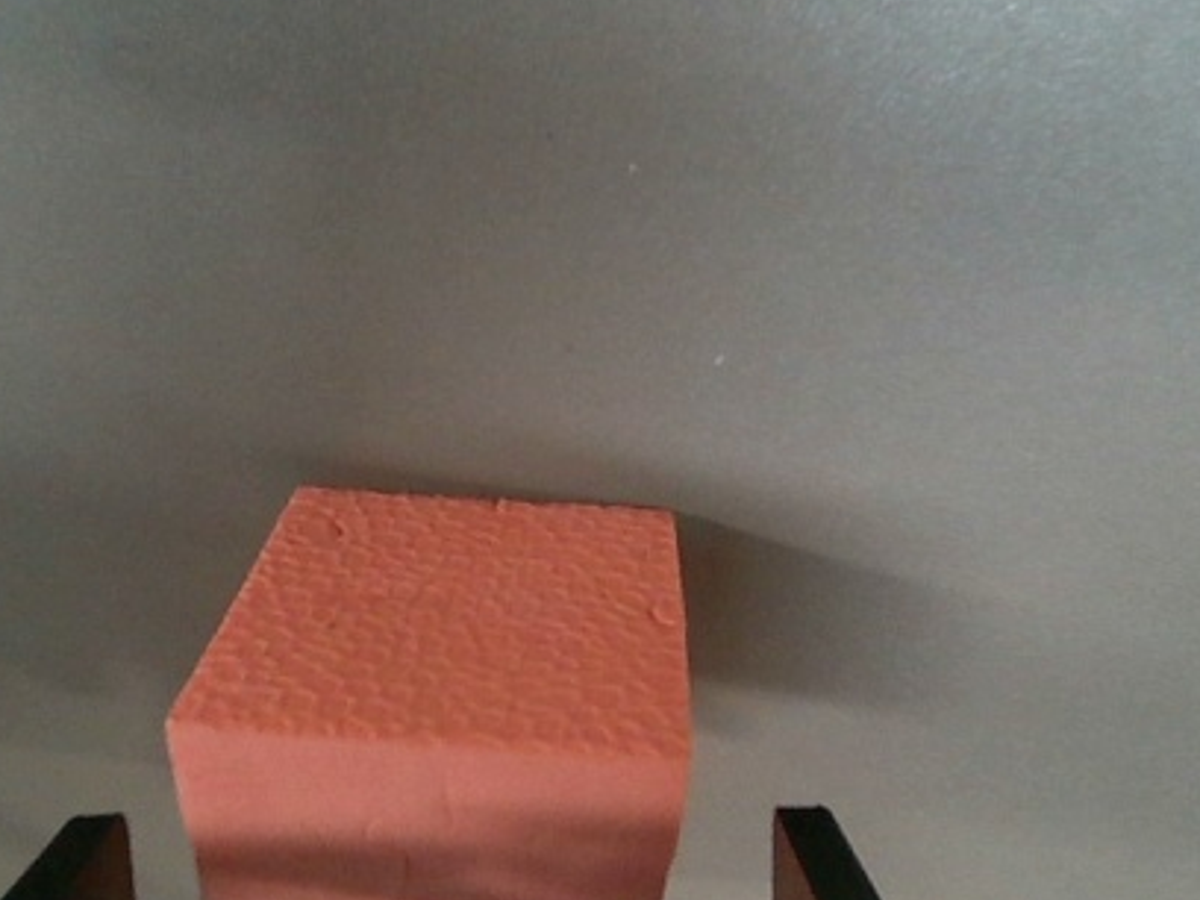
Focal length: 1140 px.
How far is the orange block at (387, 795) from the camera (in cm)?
13.3
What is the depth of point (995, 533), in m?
0.175
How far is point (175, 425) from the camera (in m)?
0.180
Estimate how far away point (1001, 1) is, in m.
0.144
